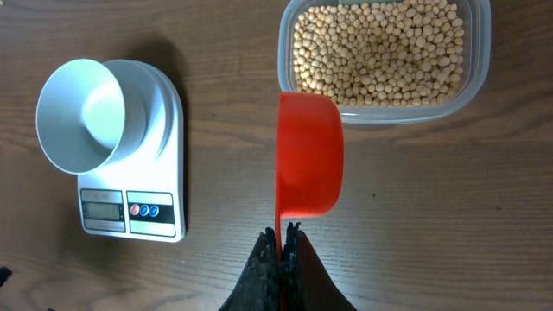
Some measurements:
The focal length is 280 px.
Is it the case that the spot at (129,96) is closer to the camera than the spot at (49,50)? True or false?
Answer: True
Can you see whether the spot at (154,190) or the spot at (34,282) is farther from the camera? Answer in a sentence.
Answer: The spot at (34,282) is farther.
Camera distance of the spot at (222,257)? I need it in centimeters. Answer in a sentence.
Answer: The spot at (222,257) sits about 33.4cm away.
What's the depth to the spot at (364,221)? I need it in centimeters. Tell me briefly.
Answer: 29.2cm.
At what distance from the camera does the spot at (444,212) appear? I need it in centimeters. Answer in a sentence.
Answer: The spot at (444,212) sits about 27.2cm away.
